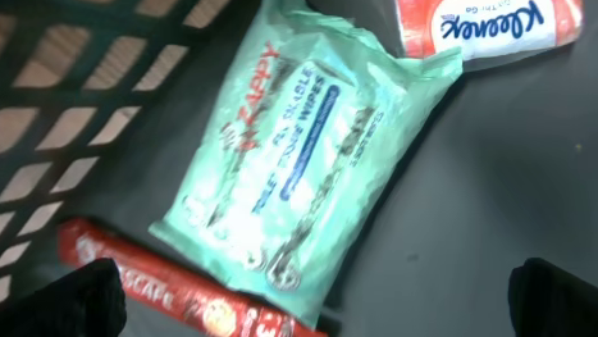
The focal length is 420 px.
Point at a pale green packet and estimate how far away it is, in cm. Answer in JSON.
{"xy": [325, 104], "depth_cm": 14.6}
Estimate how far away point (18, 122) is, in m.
0.139
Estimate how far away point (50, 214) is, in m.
0.207
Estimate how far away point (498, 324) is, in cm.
16.3
